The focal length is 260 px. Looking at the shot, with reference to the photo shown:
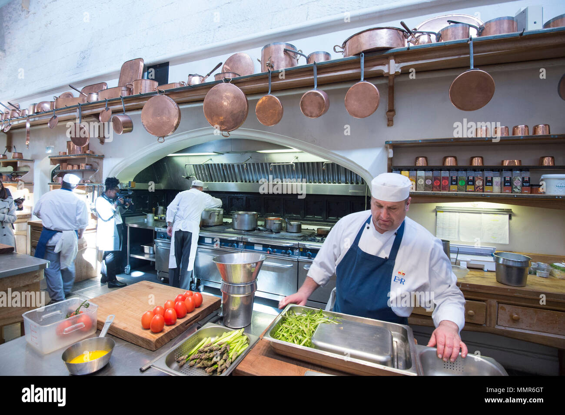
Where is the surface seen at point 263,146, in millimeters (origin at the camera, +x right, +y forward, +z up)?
(-381, 5281, 1234)

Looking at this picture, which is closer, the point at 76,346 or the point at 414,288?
the point at 76,346

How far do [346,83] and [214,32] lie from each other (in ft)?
9.00

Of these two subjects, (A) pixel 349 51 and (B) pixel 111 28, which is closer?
(A) pixel 349 51

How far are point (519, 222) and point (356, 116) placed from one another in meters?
2.23

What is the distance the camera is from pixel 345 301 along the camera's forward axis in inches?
74.4

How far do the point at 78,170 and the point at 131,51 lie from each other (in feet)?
8.88

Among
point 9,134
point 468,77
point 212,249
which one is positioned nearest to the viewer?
point 468,77

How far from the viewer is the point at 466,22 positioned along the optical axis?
9.04 ft

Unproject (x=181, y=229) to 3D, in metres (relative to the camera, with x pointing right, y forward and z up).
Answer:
(-1.81, 4.71, -0.39)

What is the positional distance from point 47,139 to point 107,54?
2693mm

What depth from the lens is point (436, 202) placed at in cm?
298

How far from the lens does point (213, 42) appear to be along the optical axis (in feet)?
14.9

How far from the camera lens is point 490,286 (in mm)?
2479

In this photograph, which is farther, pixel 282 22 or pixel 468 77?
pixel 282 22

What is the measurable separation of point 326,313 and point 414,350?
0.51 m

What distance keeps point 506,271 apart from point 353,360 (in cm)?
223

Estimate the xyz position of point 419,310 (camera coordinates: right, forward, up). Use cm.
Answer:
(142, 272, -107)

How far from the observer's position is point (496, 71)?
2867mm

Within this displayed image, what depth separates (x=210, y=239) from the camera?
4.92 m

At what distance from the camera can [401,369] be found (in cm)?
124

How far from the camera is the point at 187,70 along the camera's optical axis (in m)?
4.77

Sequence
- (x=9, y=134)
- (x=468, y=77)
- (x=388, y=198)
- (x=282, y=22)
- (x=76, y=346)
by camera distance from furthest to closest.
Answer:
(x=9, y=134) > (x=282, y=22) > (x=468, y=77) > (x=388, y=198) > (x=76, y=346)
